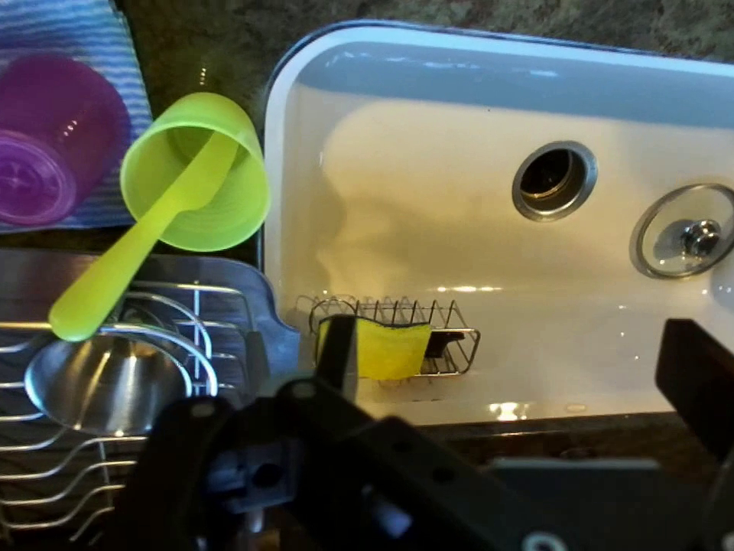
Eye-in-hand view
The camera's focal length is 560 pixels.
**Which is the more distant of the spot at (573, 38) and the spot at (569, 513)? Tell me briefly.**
the spot at (573, 38)

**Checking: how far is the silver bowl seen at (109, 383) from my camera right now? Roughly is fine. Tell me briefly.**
That's 366mm.

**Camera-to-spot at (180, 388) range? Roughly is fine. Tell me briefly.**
Roughly 361mm.

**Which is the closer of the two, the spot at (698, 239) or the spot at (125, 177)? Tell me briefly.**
The spot at (125, 177) is in front.

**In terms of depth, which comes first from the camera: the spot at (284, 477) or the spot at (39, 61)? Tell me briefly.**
The spot at (284, 477) is nearer.

